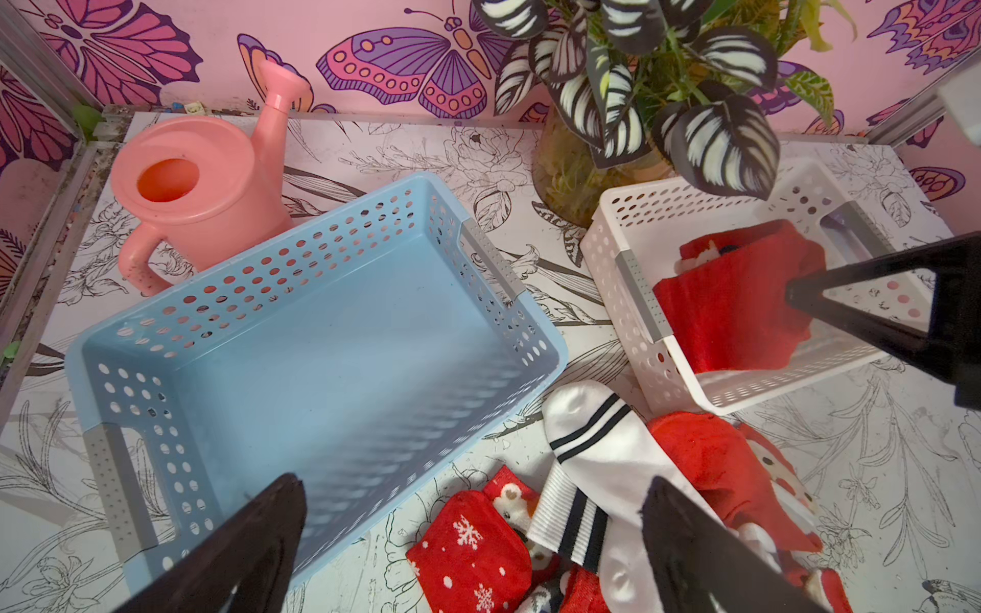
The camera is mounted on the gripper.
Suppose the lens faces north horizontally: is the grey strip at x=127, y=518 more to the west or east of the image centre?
west
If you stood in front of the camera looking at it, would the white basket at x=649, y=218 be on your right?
no
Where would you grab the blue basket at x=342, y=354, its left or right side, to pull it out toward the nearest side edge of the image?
left
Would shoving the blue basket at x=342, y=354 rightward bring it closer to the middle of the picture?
yes
